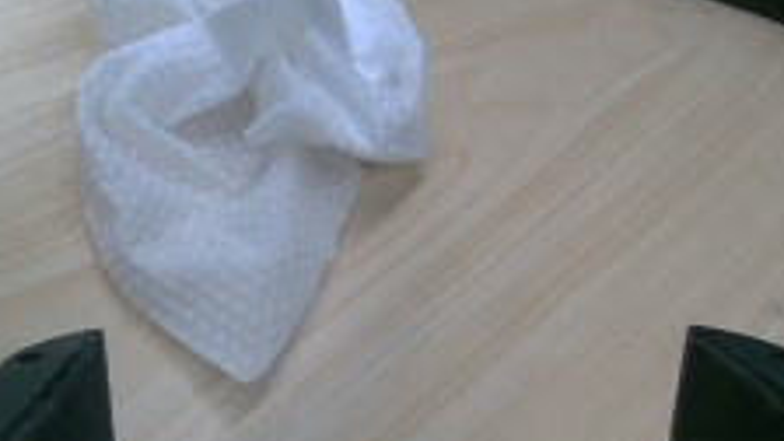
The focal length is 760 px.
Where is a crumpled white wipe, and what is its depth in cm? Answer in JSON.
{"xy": [253, 131], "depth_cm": 16.8}
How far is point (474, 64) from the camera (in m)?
0.230
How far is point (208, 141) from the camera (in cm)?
18.9
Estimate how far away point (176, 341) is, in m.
0.159
